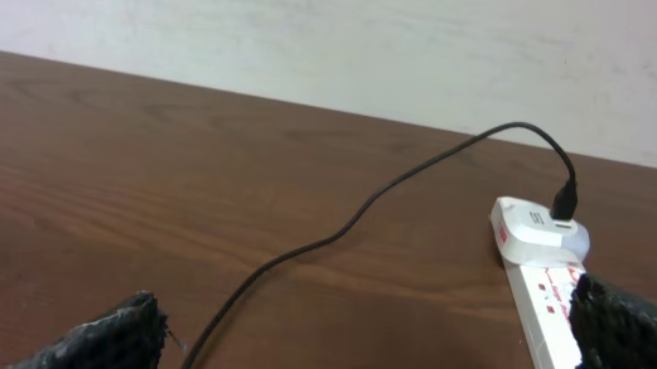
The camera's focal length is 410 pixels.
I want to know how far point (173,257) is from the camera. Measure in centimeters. 33.4
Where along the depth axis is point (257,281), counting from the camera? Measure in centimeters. 32.2
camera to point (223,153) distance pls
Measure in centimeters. 47.9
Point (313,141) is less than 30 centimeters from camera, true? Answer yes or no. no
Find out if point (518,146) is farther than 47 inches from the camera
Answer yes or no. no
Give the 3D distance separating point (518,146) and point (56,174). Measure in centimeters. 57.1
